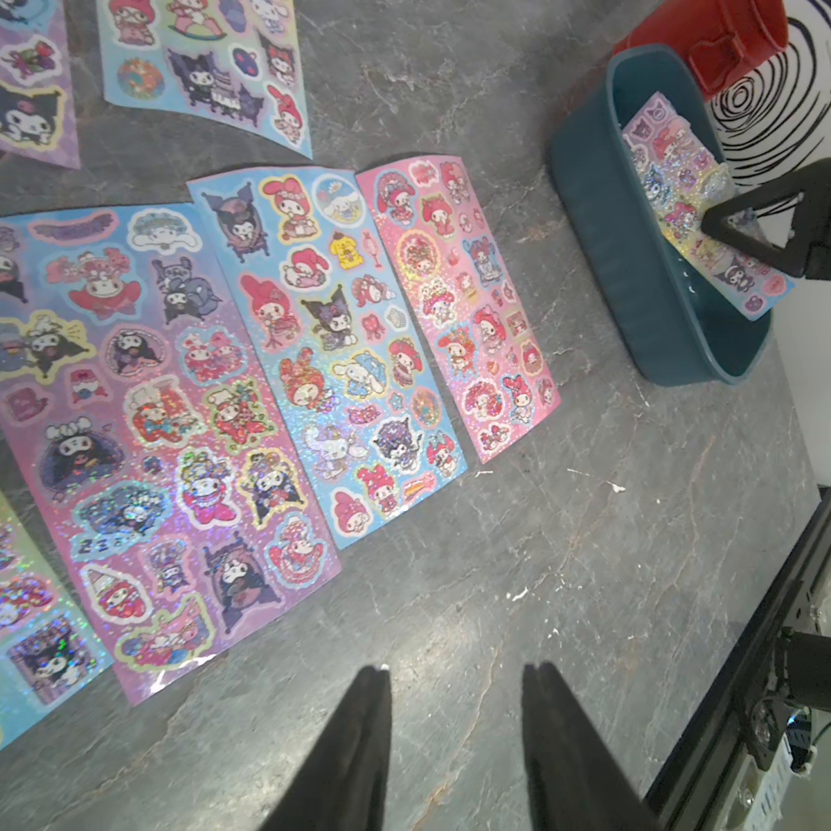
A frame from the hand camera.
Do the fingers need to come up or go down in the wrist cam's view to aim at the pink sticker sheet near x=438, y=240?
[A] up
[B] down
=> A
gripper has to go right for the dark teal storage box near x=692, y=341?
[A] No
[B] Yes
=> B
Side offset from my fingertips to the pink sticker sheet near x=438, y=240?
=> left: 0.9 centimetres
